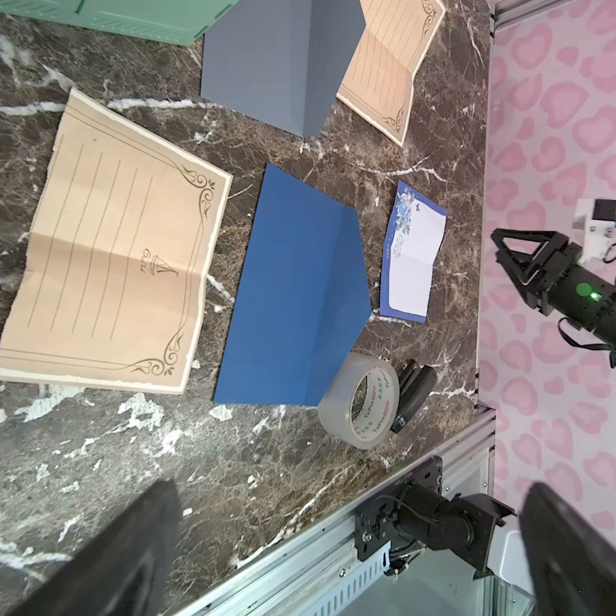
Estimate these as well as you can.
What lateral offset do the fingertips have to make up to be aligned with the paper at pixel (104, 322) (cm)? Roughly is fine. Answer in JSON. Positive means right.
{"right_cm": -18}
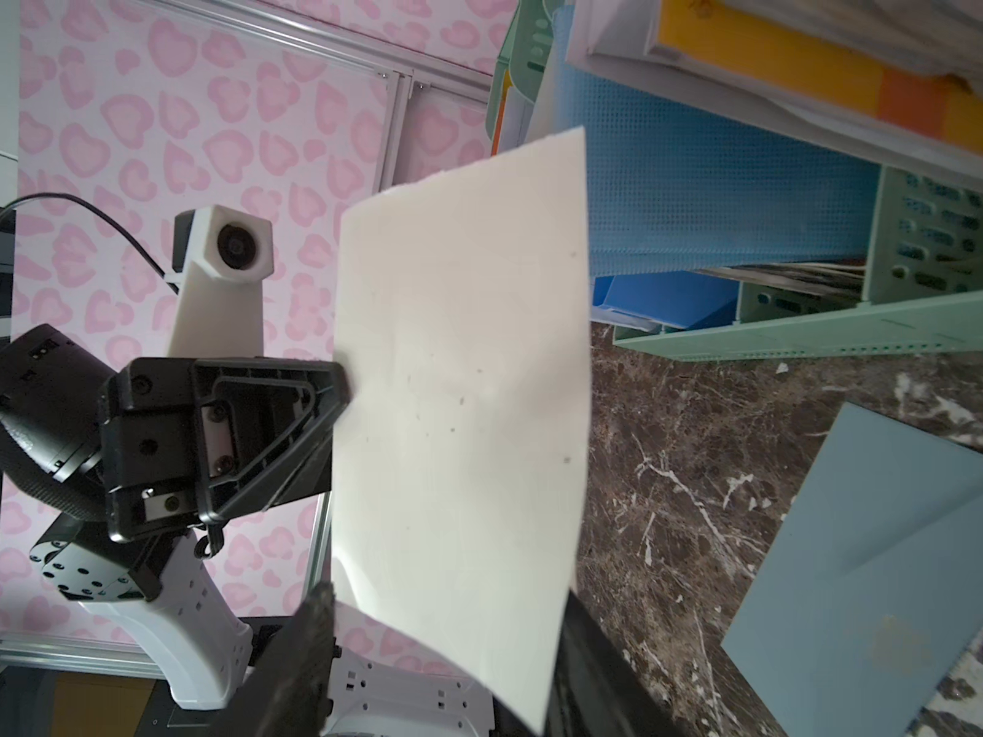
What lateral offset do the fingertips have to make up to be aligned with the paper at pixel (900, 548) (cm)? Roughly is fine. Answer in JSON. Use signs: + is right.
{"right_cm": 29}
